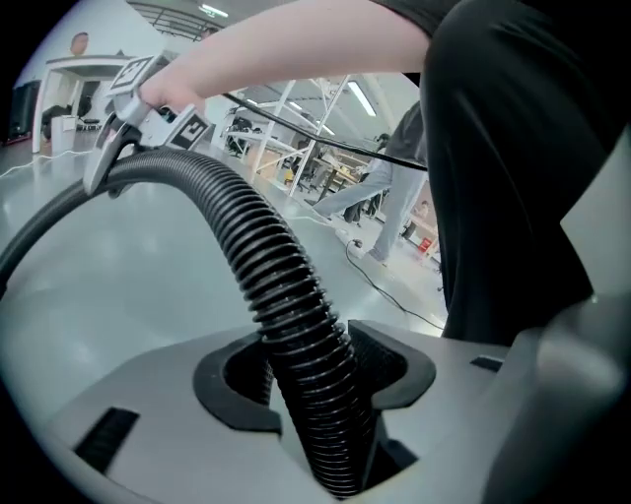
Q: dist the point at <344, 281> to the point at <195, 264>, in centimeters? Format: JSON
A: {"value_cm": 39.4}
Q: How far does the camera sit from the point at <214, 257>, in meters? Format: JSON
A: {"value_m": 0.297}
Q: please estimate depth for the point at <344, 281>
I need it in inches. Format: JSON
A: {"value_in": 17.8}
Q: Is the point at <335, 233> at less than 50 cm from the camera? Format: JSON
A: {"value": false}
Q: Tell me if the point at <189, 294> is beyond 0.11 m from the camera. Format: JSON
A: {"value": true}
